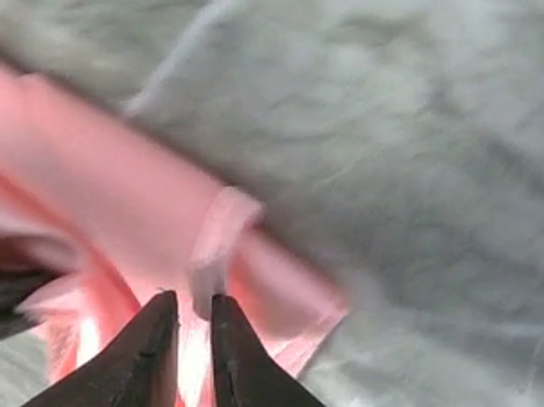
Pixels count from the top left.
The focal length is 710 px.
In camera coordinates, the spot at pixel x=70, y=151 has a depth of 16 centimeters.
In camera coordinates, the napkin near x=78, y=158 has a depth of 16 centimeters.
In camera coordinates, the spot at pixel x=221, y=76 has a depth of 13 centimeters.
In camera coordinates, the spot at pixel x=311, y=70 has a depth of 12 centimeters.
